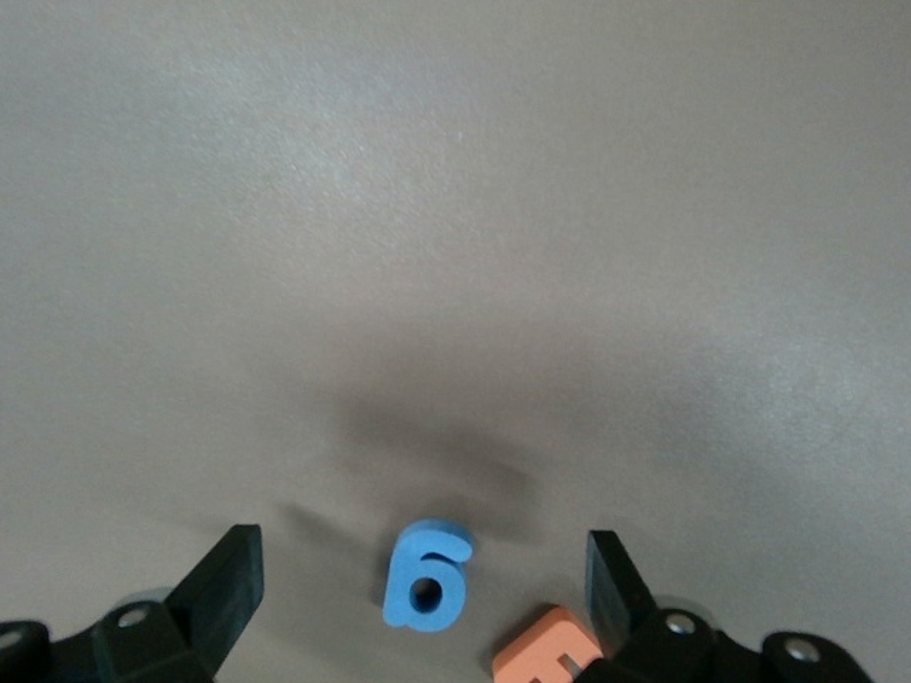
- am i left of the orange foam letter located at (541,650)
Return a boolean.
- true
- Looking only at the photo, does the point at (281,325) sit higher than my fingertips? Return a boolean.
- true
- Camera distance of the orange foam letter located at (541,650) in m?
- 0.168 metres
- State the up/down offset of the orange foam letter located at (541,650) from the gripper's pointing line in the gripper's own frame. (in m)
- 0.031 metres down
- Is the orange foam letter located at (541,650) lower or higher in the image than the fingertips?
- lower
